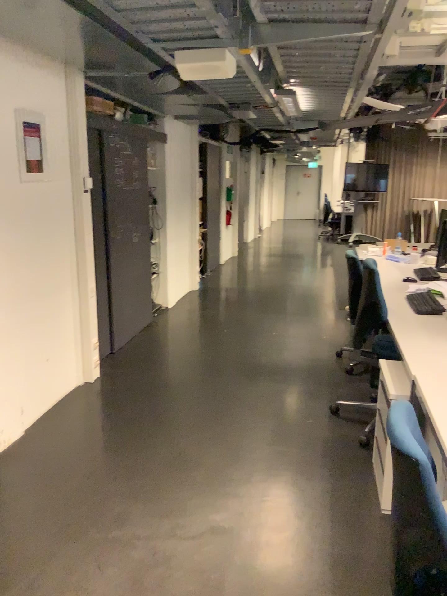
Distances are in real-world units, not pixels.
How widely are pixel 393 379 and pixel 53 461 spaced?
1.84 m

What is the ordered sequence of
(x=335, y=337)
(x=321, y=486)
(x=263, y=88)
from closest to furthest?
(x=321, y=486) < (x=263, y=88) < (x=335, y=337)

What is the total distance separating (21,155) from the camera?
2.84m

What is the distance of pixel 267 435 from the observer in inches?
118

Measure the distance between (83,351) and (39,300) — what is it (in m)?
0.70

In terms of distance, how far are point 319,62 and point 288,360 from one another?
2.39 metres

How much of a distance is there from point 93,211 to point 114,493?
2.02 meters

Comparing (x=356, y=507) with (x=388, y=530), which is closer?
(x=388, y=530)

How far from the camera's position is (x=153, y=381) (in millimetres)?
3793

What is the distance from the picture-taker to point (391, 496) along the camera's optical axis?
2.17 metres

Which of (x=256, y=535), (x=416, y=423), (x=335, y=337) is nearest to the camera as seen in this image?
(x=416, y=423)

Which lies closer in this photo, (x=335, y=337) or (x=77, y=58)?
(x=77, y=58)

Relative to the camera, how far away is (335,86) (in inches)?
137

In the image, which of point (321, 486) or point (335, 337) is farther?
point (335, 337)

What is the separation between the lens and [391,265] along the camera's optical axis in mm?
4594

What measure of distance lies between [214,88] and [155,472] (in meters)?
2.57

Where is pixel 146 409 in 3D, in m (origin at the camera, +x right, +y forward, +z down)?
(-0.51, 3.33, 0.80)

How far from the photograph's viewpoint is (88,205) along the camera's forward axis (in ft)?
11.5

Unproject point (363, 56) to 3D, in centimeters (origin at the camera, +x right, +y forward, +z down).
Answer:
(71, 249, -119)

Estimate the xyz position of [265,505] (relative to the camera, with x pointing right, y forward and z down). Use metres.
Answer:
(0.20, 2.35, 1.02)

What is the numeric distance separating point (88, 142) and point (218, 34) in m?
1.67

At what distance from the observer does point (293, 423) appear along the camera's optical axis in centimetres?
315

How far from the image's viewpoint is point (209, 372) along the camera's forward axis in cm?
398
